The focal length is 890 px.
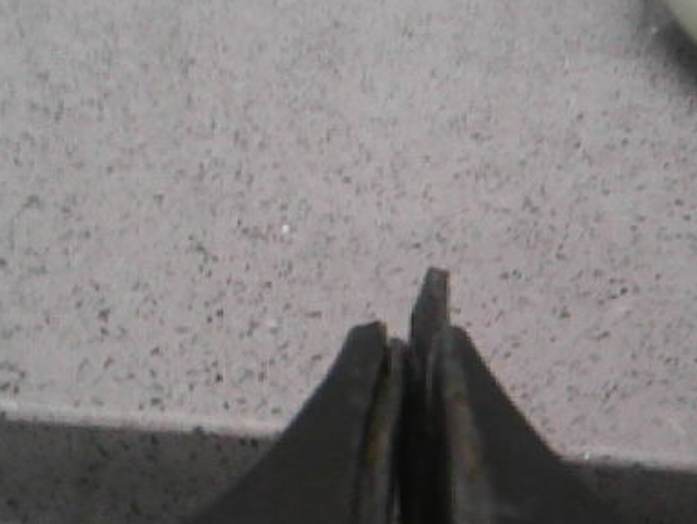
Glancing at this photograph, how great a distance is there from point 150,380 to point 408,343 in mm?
91

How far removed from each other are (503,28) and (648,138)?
9.6 cm

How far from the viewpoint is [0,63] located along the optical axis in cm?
32.6

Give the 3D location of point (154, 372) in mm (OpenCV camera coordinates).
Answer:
(-43, 24, 207)

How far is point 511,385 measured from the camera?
20.5 cm

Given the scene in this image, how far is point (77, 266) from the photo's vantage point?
0.236 meters

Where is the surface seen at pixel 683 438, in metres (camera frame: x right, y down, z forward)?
(0.072, 0.038, 0.193)

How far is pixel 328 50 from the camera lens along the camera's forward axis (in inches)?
13.44

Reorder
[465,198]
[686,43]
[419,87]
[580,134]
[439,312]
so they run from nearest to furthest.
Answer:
[439,312]
[465,198]
[580,134]
[419,87]
[686,43]

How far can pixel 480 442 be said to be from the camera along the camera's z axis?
0.290 feet

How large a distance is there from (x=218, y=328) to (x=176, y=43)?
0.163 m

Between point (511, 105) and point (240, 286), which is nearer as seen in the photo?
point (240, 286)

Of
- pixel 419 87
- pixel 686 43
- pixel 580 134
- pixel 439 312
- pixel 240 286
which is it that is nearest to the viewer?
pixel 439 312

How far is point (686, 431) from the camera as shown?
0.194 meters

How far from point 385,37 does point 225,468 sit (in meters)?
0.207

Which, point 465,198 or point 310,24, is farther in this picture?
point 310,24

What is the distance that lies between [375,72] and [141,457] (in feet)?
0.583

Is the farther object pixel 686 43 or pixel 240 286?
pixel 686 43

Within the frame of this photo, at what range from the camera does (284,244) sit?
245 mm

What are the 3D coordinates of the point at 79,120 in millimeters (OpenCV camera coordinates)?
(-86, -46, 295)

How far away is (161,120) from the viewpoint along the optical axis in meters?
0.297

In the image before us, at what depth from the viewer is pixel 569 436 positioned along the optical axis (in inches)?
7.61

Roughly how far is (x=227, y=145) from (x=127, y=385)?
102 millimetres
